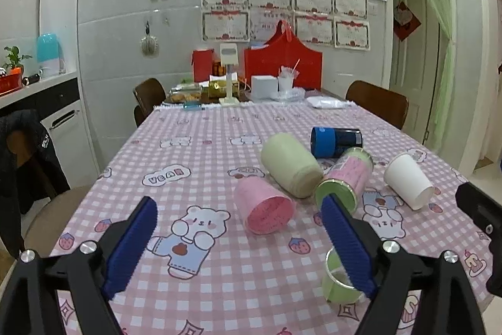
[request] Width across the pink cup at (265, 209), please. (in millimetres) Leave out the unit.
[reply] 62
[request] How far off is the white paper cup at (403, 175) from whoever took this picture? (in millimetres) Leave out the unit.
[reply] 326
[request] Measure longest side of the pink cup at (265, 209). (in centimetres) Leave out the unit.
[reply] 8.6
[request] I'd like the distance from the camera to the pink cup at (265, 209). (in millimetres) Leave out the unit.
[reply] 285
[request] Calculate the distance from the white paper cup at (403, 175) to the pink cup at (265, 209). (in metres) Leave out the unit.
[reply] 0.252
